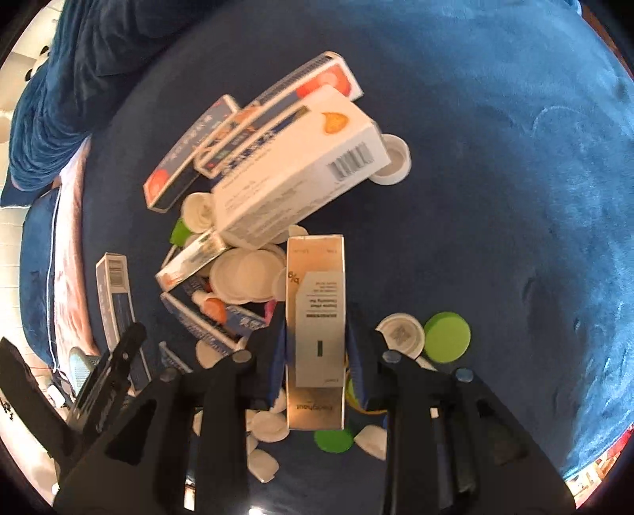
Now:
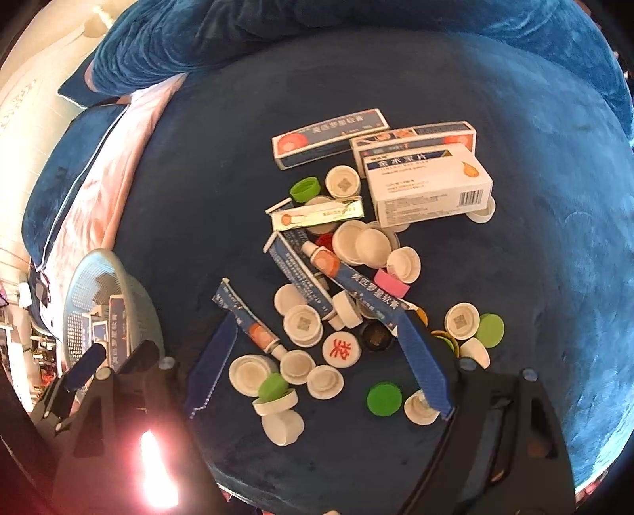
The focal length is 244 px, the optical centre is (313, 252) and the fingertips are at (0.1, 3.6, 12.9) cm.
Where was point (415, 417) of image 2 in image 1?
[374, 451]
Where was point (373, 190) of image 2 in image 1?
[217, 216]
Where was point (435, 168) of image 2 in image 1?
[282, 146]
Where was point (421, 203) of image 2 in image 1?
[274, 207]
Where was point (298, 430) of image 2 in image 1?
[275, 467]
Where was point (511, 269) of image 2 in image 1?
[460, 236]
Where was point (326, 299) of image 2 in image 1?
[231, 350]
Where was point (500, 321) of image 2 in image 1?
[459, 324]
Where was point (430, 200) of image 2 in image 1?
[284, 198]
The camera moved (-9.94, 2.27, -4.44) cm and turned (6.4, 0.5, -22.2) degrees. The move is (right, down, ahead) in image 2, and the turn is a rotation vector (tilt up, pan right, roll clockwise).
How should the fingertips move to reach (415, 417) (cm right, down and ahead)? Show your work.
Same point in image 1: (374, 451)
Lens distortion: too large to triangulate
Depth by eye ~ 14.7 cm
Right of the camera ~ 8.0 cm
Down from the camera ~ 12.9 cm
Offset = (right, down, depth) - fingertips = (8.0, 12.9, 14.7) - (0.1, 3.6, 12.9) = (7.9, 9.3, 1.8) cm
Between the fingers? no
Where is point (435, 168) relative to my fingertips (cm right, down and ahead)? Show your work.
Same point in image 1: (282, 146)
Lens distortion: too large to triangulate
Depth by eye ~ 17.8 cm
Right of the camera ~ 10.2 cm
Down from the camera ~ -7.1 cm
Offset = (right, down, depth) - fingertips = (10.2, -7.1, 17.8) - (0.1, 3.6, 12.9) = (10.1, -10.7, 4.9) cm
Between the fingers? no
